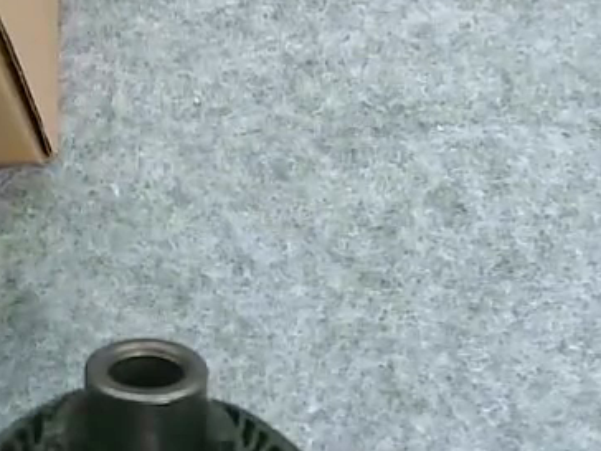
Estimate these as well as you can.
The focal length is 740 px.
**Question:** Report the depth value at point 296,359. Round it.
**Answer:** 18 centimetres from the camera.

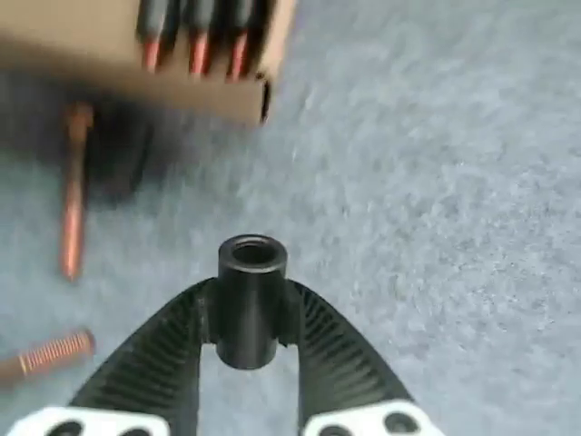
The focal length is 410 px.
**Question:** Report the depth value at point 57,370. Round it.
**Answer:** 20 centimetres from the camera.

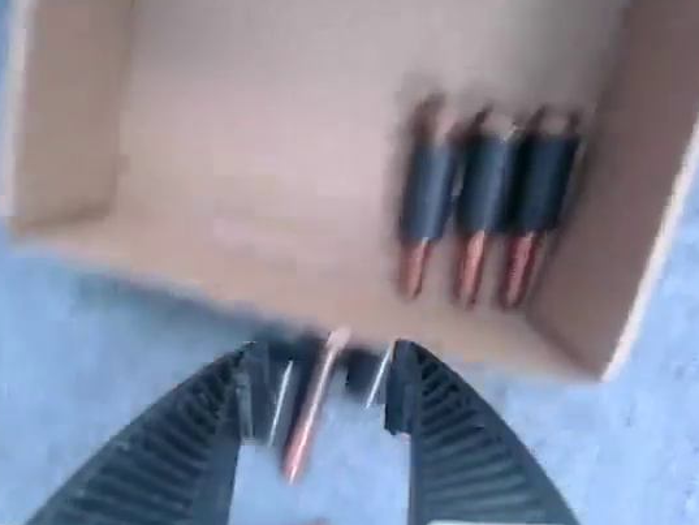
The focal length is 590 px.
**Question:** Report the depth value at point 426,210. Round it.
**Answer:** 22 centimetres from the camera.

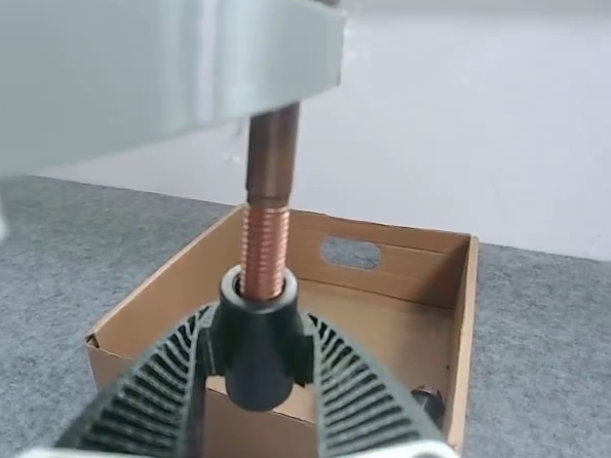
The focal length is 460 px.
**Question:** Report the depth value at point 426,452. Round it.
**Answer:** 8 centimetres from the camera.

